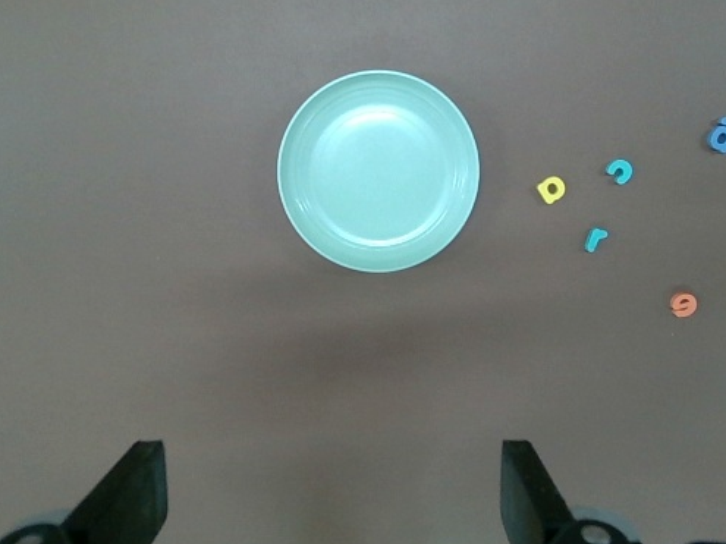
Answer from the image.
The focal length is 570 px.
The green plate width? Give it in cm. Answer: About 19.7 cm.
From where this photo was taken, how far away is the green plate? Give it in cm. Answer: About 57.2 cm.
